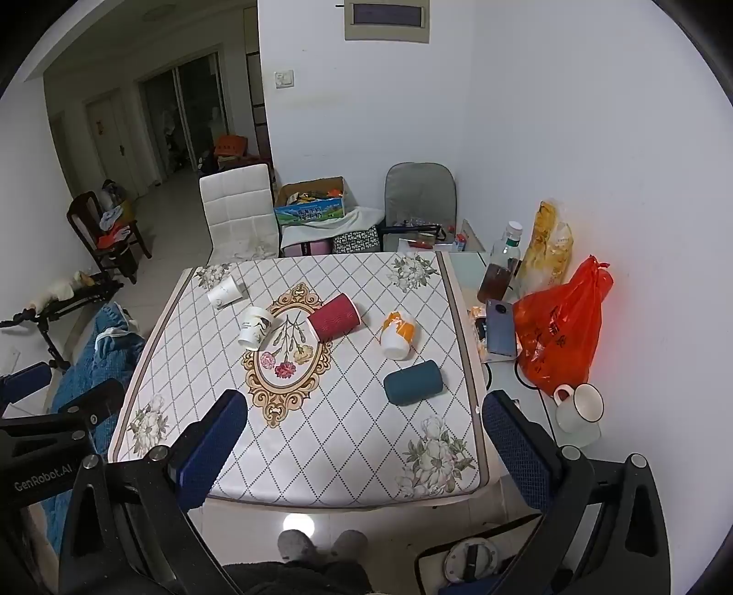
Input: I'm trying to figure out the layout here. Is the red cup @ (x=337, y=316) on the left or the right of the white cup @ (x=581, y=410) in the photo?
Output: left
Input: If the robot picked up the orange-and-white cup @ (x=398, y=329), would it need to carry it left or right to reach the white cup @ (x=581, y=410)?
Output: right
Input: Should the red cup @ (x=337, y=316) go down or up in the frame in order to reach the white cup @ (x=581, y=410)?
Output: down
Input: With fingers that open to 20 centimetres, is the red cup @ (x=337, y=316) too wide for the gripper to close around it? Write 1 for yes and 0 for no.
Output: 0
